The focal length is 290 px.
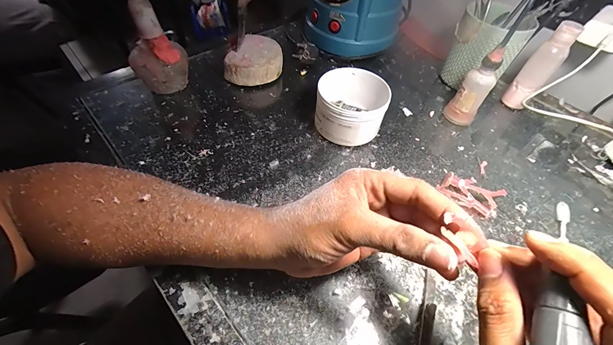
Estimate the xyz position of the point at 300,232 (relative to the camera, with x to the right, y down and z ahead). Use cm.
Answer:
(-0.4, 4.3, 20.2)

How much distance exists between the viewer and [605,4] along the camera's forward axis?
410mm

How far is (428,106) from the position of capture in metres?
0.446

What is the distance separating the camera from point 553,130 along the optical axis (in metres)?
0.431

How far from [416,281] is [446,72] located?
0.355 metres

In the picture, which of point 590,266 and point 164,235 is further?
point 164,235

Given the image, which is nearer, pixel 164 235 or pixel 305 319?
pixel 164 235

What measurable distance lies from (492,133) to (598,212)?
150mm

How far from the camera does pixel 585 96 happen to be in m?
0.467

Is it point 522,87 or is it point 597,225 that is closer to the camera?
point 597,225

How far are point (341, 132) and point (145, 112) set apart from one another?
0.275 m

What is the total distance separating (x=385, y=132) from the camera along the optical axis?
1.315ft

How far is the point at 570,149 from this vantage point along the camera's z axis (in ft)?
1.337

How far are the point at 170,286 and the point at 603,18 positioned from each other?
0.622m

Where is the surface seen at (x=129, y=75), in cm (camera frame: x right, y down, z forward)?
(-28.2, -15.4, 45.4)

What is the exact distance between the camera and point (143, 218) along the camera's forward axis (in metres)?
0.226

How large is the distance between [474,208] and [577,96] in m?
0.339

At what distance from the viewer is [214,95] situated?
1.411ft

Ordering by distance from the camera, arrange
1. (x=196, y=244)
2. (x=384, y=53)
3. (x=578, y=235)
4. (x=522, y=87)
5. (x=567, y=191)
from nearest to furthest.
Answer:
(x=196, y=244) → (x=578, y=235) → (x=567, y=191) → (x=522, y=87) → (x=384, y=53)

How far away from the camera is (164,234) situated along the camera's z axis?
0.222 m

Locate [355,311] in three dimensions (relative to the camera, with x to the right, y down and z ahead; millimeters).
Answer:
(44, 125, 257)

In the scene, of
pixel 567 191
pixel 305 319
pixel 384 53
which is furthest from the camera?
pixel 384 53

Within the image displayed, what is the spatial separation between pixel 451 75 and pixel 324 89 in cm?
22.2
